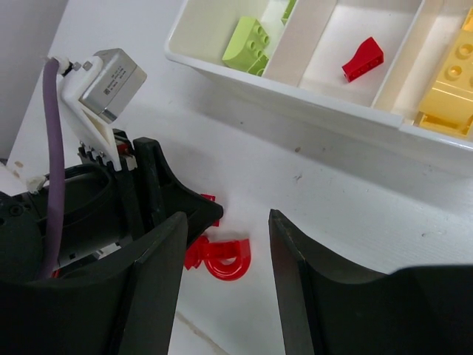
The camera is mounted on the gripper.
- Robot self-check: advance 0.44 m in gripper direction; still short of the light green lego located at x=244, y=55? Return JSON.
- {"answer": false}
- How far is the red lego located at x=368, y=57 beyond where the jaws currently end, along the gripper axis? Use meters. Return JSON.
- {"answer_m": 0.148}
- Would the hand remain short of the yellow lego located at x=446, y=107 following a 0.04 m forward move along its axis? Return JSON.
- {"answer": true}
